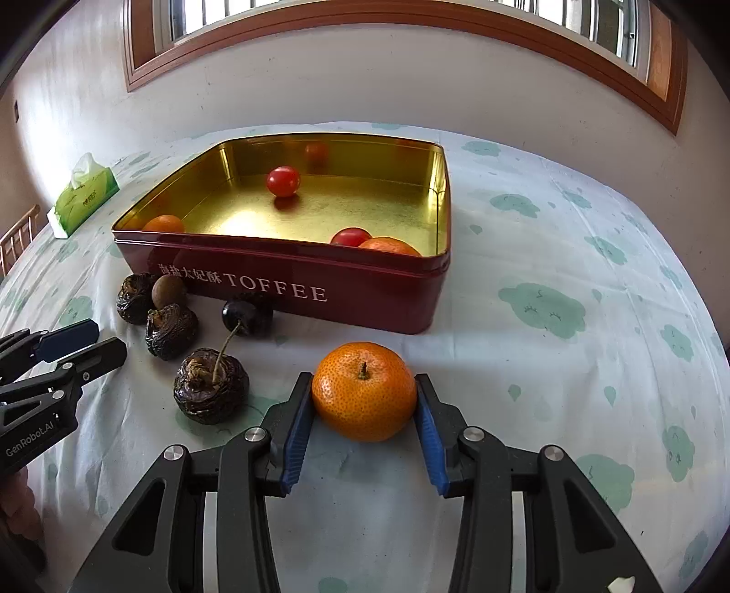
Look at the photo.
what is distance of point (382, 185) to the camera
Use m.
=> Around 0.256 m.
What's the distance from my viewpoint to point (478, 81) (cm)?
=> Around 38.5 cm.
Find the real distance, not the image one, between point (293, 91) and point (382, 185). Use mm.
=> Around 465 mm.
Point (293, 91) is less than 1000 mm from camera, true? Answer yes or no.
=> Yes.
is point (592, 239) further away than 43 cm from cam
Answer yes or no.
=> No.
